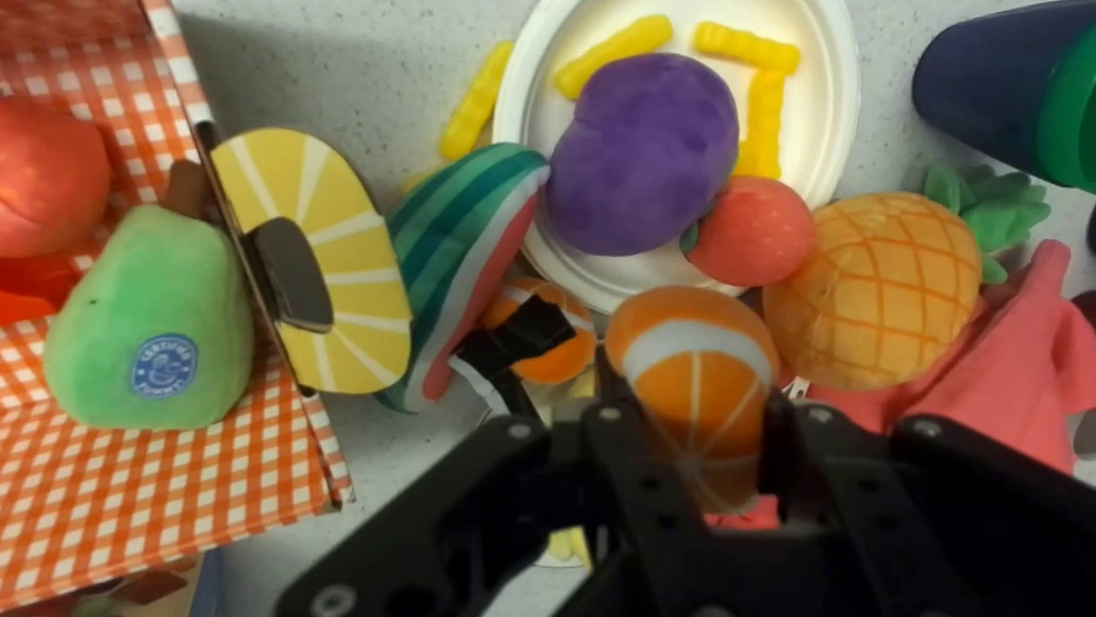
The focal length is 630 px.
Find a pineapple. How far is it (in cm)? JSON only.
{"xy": [873, 291], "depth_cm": 26.2}
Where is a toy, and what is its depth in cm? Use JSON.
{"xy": [695, 343], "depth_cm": 14.5}
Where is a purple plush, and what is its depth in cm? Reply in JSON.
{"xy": [642, 154], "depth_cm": 23.1}
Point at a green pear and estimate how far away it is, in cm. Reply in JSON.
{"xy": [155, 326], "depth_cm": 20.9}
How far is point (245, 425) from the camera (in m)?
0.242
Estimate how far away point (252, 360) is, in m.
0.247
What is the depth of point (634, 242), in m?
0.253
